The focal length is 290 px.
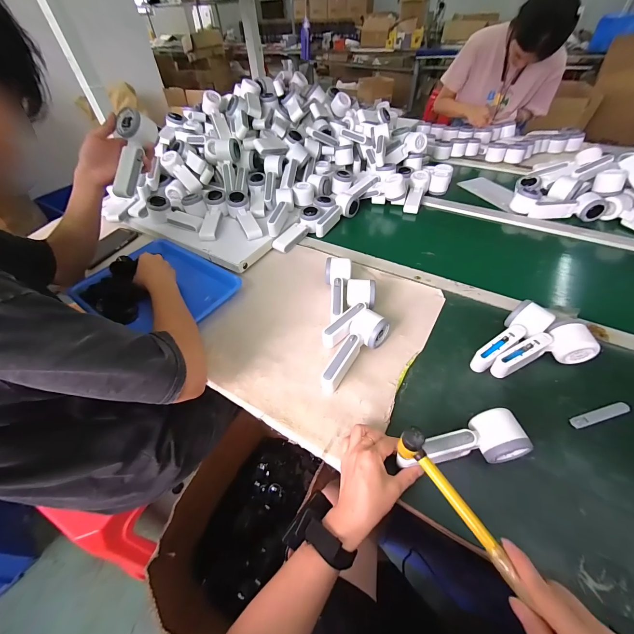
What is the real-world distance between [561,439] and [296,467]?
735 mm

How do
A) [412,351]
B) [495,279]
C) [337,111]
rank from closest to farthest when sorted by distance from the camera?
1. [412,351]
2. [495,279]
3. [337,111]

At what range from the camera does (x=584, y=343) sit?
1.508ft

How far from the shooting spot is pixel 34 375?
1.024 ft

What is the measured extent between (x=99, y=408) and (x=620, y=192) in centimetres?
125.5

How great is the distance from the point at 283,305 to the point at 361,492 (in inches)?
15.15

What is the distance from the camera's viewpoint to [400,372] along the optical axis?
49.1 cm

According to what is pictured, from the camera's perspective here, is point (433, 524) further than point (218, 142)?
No

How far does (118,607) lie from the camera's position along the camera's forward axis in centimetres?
83.9

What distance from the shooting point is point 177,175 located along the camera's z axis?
847 mm

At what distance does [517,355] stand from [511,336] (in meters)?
0.037

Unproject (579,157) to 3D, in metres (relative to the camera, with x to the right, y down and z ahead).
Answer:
(0.734, -0.446, 0.816)

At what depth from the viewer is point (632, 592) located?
0.304 meters

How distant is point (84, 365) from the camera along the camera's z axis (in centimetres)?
32.0

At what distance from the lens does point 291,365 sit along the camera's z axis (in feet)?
1.691

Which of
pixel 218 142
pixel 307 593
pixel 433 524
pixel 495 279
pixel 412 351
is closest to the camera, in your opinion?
pixel 307 593

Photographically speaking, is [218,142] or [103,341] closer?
[103,341]

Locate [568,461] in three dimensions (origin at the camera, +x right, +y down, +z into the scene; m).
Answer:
(0.336, 0.194, 0.391)

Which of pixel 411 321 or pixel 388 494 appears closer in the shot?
pixel 388 494

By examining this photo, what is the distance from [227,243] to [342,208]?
0.334 meters

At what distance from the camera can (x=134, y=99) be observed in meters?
2.143

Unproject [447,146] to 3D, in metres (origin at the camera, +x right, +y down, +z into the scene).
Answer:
(0.470, -0.614, 1.051)

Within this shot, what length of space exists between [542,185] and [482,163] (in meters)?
0.330
